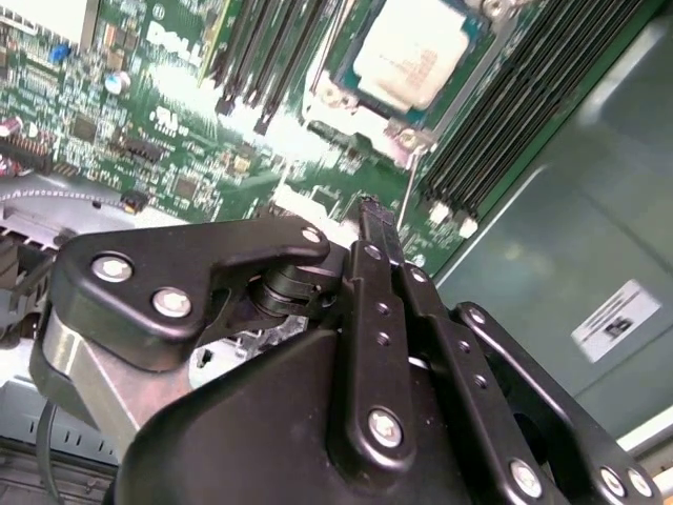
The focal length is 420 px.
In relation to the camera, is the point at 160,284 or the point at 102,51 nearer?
the point at 160,284

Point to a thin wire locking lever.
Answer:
(409, 188)

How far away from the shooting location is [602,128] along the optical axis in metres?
0.20

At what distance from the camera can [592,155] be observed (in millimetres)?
193

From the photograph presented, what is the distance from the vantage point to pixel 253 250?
99 mm

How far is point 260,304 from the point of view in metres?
0.11

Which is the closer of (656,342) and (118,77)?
(656,342)

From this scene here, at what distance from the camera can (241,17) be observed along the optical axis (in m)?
0.19

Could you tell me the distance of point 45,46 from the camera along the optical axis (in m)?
0.20

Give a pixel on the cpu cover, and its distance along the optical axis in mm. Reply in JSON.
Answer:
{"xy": [413, 55], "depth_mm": 191}

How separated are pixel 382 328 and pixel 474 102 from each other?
6.43 inches

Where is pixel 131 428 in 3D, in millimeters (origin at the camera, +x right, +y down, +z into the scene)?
(-32, 28, 64)

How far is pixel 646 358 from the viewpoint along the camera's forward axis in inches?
5.29

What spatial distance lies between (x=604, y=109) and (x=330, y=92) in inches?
5.23

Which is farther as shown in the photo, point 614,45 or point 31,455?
point 31,455

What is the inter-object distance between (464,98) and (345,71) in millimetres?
61

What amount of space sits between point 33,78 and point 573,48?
0.867 feet

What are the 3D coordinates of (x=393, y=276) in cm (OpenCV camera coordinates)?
(1.8, 0.8, 13.0)

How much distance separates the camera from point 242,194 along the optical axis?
0.24 meters
